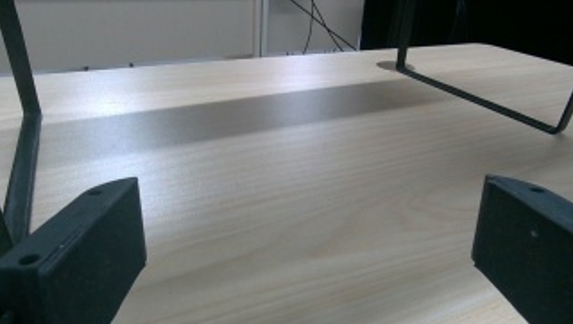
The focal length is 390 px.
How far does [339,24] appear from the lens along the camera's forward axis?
165.1 centimetres

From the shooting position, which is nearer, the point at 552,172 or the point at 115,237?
the point at 115,237

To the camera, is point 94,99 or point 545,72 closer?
point 94,99

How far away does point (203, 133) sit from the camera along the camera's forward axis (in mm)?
379

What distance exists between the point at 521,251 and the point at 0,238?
22.1 centimetres

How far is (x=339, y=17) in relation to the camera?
1.64 metres

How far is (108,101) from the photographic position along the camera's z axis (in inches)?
17.43

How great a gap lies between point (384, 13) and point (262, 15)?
45.7 cm

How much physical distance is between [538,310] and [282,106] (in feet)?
1.26

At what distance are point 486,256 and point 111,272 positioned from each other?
89mm

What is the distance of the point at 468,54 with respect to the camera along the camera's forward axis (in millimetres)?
720

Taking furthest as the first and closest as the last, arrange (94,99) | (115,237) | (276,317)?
(94,99) > (276,317) > (115,237)

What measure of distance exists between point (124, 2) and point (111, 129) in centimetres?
112.5

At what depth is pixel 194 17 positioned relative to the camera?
1416mm

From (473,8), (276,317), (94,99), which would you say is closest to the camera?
(276,317)

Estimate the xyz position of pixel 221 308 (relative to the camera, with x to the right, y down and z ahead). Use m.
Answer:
(-0.034, 0.075, 0.198)

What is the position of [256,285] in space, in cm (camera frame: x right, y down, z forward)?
(-1.6, 6.8, 21.3)

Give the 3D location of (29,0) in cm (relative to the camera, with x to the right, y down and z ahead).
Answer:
(-81.1, -50.9, 120.2)

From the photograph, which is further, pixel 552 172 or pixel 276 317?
pixel 552 172

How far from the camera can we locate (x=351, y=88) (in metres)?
0.52

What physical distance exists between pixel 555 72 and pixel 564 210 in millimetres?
693

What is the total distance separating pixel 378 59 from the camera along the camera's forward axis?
2.172 feet

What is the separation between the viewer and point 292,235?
0.826ft
